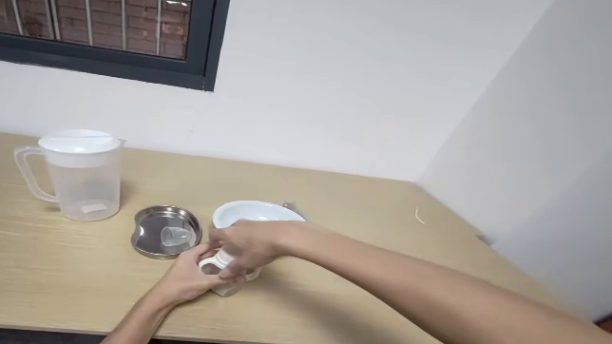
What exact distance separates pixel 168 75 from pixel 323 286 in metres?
0.87

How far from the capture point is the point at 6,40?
2.377 ft

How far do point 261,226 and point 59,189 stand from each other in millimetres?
436

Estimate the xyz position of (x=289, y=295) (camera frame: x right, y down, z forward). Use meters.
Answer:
(-0.025, 0.269, 0.469)

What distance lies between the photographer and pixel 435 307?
0.829 ft

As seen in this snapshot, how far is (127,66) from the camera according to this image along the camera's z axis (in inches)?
33.01

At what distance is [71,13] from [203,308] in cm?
211.9

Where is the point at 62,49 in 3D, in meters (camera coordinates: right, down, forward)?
(-0.704, -0.481, 0.771)

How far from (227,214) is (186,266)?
207 millimetres

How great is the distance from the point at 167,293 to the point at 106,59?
0.92 meters

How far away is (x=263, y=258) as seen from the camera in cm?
32.6

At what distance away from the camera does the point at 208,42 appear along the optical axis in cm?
87.2

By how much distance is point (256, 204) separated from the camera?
2.012 feet

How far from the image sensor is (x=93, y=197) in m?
0.52

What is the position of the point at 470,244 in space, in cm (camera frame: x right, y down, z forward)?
(41.3, 25.5, 88.1)

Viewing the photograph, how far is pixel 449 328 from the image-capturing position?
0.25m

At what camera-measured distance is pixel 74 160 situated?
1.478ft
